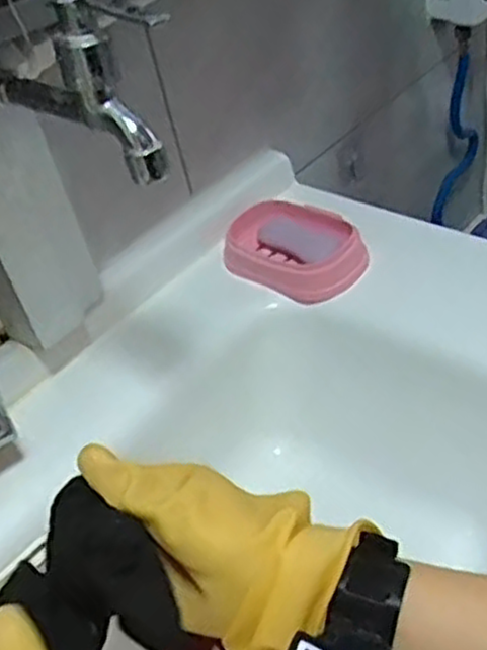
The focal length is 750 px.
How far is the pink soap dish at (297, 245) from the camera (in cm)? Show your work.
Edge pixels: (223, 252), (368, 252)
True size ≈ 13.5 cm
Size in the image = 368 − 223 = 145 px
Depth = focal length × true size ÷ size in the image = 750 × 13.5 ÷ 145 = 69.8 cm
